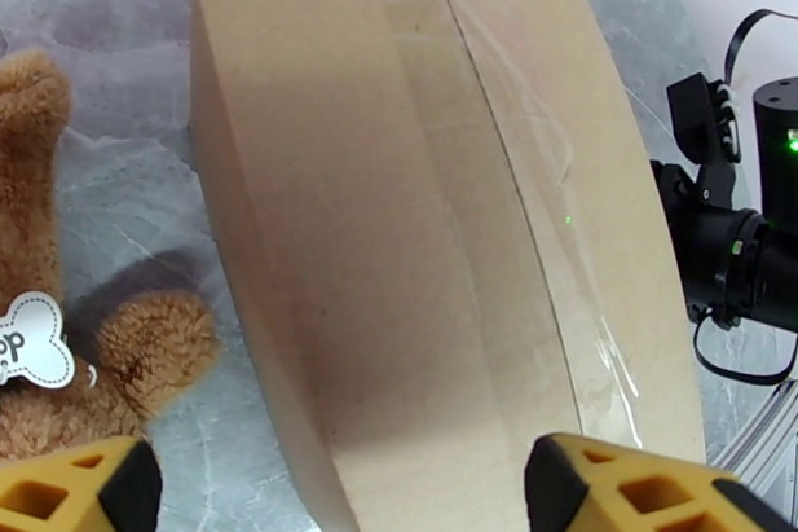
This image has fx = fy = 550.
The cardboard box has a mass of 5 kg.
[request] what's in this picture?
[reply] A taped cardboard box sits on a grey marbled surface between a brown plush toy with a bone-shaped tag and a black robotic device, with yellow and black gripper fingers at the bottom edge.
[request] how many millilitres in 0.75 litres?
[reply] 750 ml
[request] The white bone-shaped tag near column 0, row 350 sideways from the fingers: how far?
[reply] Looks like 119 millimeters to the left.
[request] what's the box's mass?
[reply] 5 kg
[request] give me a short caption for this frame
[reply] Cardboard box beside a plush toy
